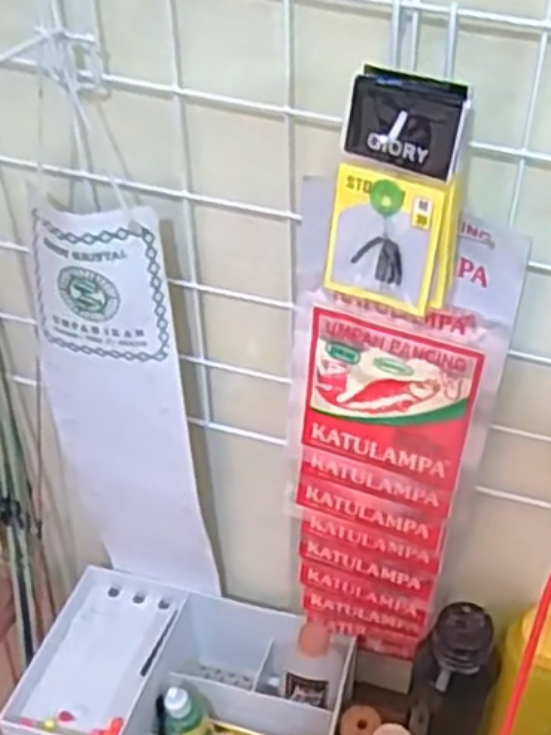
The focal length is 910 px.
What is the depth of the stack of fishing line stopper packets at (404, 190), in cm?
40.7
